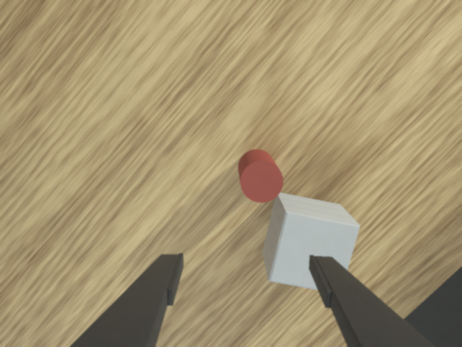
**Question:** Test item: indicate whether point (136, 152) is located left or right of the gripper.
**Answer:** I'd say left.

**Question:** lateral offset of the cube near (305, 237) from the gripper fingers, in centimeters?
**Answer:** Around 4.1 cm right.

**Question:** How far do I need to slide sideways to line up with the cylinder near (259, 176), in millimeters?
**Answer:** 12 mm right, approximately.

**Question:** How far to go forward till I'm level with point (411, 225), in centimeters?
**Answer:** About 16.0 cm along the axis.

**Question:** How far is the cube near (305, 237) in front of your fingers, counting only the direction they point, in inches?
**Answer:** Approximately 4.3 in.

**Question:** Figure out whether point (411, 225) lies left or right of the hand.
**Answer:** Confirmed: right.

